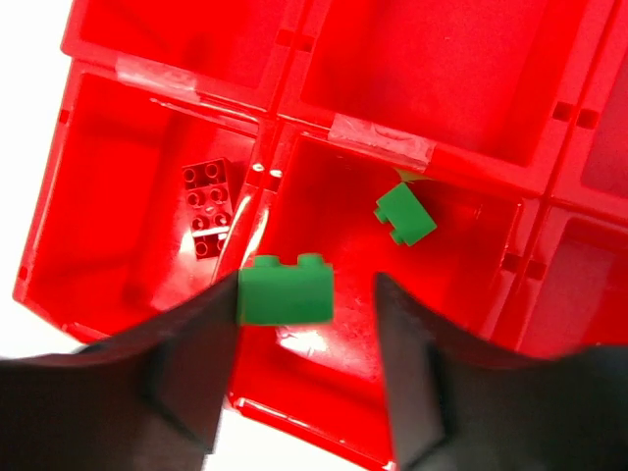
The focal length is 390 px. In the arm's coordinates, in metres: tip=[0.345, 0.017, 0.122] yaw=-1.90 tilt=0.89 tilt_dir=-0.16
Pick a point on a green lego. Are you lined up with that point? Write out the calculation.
Green lego: at (287, 288)
Going straight down, the gripper lands at: (307, 281)
Gap right in the picture ~ -0.001 m
Gap up in the picture ~ 0.001 m
Picture right, in the arm's axes = (cos(yaw), sin(yaw)) = (cos(-1.90), sin(-1.90)) = (-0.323, -0.946)
Picture up, in the arm's axes = (-sin(yaw), cos(yaw)) = (0.946, -0.323)
Move = gap right * picture right + gap up * picture up = -0.001 * (-0.323, -0.946) + 0.001 * (0.946, -0.323) = (0.001, 0.001) m
Target = tip + move = (0.345, 0.017) + (0.001, 0.001) = (0.346, 0.018) m
Length of the move = sqrt(0.001**2 + 0.001**2) = 0.001 m
Lined up (within 0.02 m)? 0.001 < 0.02, so yes
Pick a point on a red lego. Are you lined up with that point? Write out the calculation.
Red lego: at (208, 206)
Going straight down, the gripper lands at: (307, 281)
Gap right in the picture ~ -0.086 m
Gap up in the picture ~ 0.035 m
Picture right, in the arm's axes = (cos(yaw), sin(yaw)) = (cos(-1.90), sin(-1.90)) = (-0.323, -0.946)
Picture up, in the arm's axes = (-sin(yaw), cos(yaw)) = (0.946, -0.323)
Move = gap right * picture right + gap up * picture up = -0.086 * (-0.323, -0.946) + 0.035 * (0.946, -0.323) = (0.061, 0.070) m
Target = tip + move = (0.345, 0.017) + (0.061, 0.070) = (0.406, 0.087) m
Length of the move = sqrt(0.061**2 + 0.070**2) = 0.093 m
Lined up (within 0.02 m)? 0.093 >= 0.02, so no
